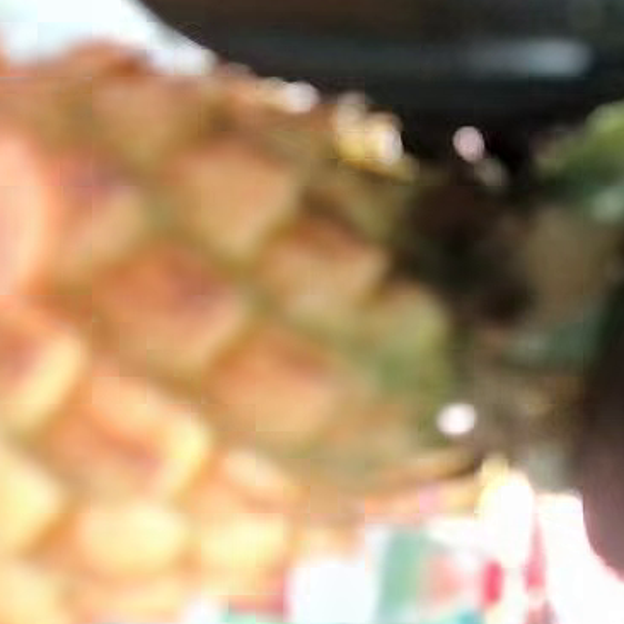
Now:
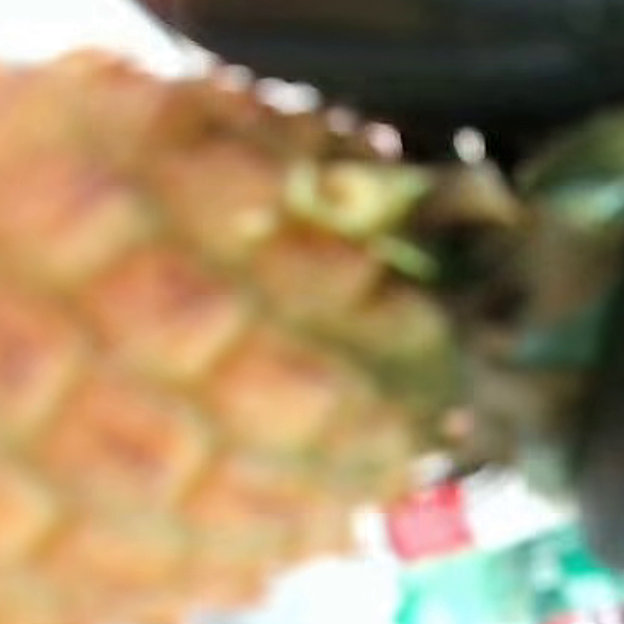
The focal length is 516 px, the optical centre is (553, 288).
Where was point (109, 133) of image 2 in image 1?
moved
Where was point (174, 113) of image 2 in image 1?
moved
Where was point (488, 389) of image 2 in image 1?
moved
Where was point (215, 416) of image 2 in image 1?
moved
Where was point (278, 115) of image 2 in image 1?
moved
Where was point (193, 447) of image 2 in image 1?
moved
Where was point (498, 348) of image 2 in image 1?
moved
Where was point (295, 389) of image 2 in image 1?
moved
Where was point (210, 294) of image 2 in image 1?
moved
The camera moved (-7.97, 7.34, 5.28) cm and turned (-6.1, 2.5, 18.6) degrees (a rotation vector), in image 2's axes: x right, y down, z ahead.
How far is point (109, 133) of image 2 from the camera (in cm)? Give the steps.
In image 1: it moved, so can't triangulate
Depth by eye: about 6.3 cm
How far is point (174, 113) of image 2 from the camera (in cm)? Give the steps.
In image 1: it moved, so can't triangulate
Depth by eye: about 6.5 cm
